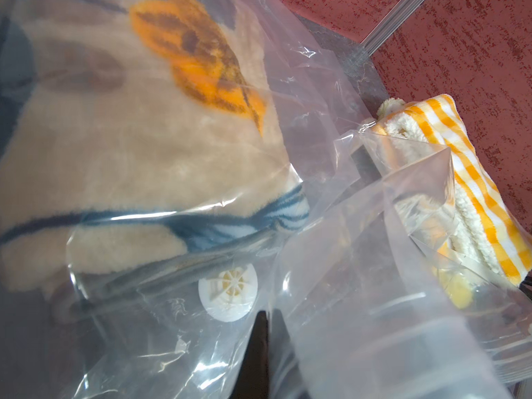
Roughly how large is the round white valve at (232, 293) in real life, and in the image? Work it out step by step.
Physical span ≈ 4.8 cm
Edge pixels: (202, 304), (257, 286)
Span in pixels = √((257 - 202)² + (304 - 286)²) = 58 px
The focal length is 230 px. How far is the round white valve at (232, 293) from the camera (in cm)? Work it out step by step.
Depth = focal length · physical span / span in pixels = 230 · 4.8 / 58 = 19.0 cm
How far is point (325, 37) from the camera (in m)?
0.54
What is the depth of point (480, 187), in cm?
31.5
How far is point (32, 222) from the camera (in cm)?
9.0
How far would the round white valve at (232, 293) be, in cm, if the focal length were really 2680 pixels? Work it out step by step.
Depth = focal length · physical span / span in pixels = 2680 · 4.8 / 58 = 221.8 cm
